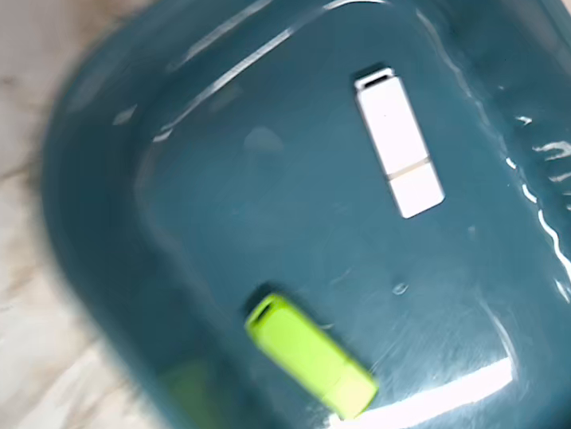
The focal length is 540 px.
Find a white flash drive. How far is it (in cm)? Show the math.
Position in the image: (378, 88)
Edge pixels: (371, 73), (424, 210)
Span in pixels = √((424 - 371)² + (210 - 73)²) = 147 px
Physical span ≈ 5.6 cm
Distance = focal length × physical span / span in pixels = 540 × 5.6 / 147 = 20.6 cm
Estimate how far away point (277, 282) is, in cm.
21.5
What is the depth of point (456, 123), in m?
0.223
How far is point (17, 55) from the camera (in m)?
0.201
